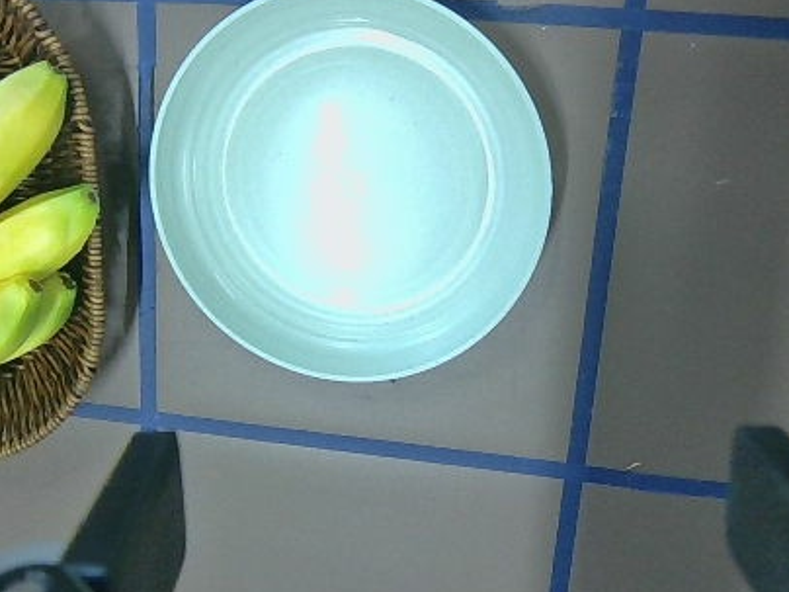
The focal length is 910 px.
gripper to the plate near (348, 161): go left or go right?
left
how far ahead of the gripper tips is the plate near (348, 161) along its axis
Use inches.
about 11.9 inches
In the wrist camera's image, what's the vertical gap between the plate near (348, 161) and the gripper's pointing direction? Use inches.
up 0.4 inches
